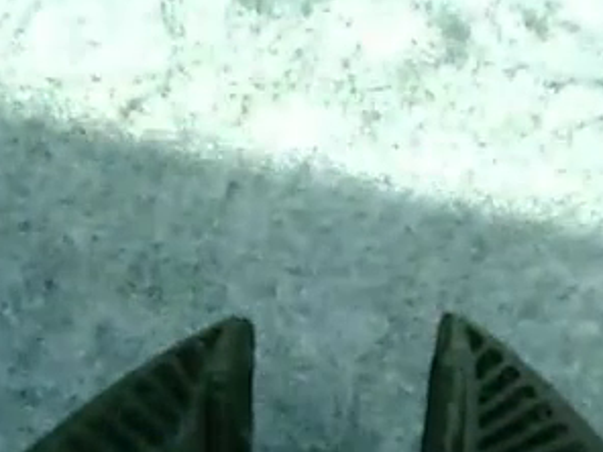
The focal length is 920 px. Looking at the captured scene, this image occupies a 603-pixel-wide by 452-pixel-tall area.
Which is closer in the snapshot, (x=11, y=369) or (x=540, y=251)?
(x=540, y=251)

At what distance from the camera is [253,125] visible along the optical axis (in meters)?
0.15

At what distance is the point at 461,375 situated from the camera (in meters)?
0.12

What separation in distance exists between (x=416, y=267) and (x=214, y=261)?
0.04 metres

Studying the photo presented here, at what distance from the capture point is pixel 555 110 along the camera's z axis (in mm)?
143

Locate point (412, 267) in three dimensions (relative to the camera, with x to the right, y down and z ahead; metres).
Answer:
(0.018, 0.007, 0.151)

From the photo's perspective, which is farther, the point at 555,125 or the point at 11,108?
the point at 11,108

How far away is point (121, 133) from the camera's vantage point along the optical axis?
16.1 cm

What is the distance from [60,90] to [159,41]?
0.02 meters

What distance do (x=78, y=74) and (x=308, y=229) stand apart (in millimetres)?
49

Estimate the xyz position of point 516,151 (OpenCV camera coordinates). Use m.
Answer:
(0.034, -0.012, 0.145)

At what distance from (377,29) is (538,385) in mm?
64

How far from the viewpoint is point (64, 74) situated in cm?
16.2

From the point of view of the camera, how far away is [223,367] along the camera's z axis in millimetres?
114

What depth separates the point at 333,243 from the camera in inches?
6.06

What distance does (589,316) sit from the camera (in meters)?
0.14

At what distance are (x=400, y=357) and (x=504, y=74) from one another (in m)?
0.05

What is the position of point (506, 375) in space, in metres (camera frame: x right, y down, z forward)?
(0.026, 0.019, 0.118)

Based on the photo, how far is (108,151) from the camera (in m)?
0.16

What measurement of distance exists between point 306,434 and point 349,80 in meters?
0.06
